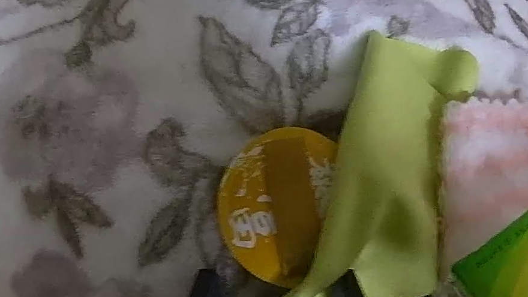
* **object width the yellow round packet:** 3.5 centimetres
* **camera depth of the yellow round packet:** 11.4 centimetres
